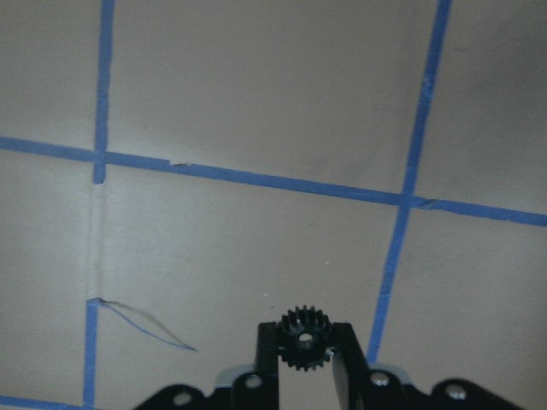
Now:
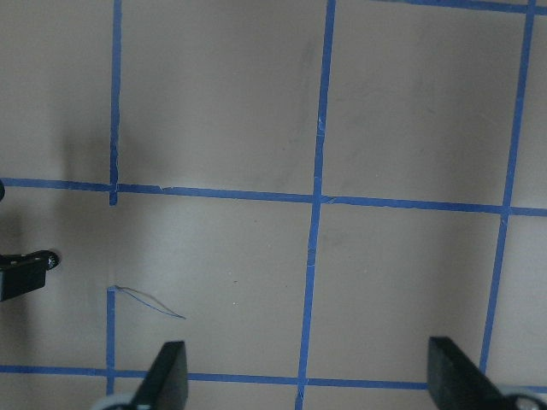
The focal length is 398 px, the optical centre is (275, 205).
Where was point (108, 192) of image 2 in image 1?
[91, 163]
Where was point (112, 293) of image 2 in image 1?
[94, 308]
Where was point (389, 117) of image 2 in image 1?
[537, 83]
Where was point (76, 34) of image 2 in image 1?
out of view
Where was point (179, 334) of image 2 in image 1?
[186, 371]
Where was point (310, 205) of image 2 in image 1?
[395, 209]
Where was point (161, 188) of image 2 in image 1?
[172, 164]
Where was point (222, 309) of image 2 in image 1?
[249, 343]
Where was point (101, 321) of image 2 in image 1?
[77, 344]
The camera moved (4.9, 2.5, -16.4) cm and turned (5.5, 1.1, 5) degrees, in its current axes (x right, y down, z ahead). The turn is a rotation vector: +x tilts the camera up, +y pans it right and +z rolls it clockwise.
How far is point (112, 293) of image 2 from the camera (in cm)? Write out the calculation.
Same point in image 1: (94, 308)
Lens distortion: small
Without the rotation = (94, 308) rotated by (-5.5, -1.1, -5) degrees = (90, 368)
Shift in y = 368 - 293 = 75 px
Pixels from centre = 368 - 205 = 163 px
Depth = (focal length · move down - pixels from centre · move ahead) / shift = (398 · 2.5 - 163 · (-16.4)) / 75 = (995 - (-2673.2)) / 75 = 3668.2 / 75 = 48.9 cm
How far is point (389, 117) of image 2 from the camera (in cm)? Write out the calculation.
Same point in image 1: (537, 83)
Lens distortion: small
Without the rotation = (537, 83) rotated by (-5.5, -1.1, -5) degrees = (510, 104)
Shift in x = 510 - 389 = 121 px
Pixels from centre = 510 - 275 = 235 px
Depth = (focal length · move right - pixels from centre · move ahead) / shift = (398 · 4.9 - 235 · (-16.4)) / 121 = (1950.2 - (-3854)) / 121 = 5804.2 / 121 = 48.0 cm
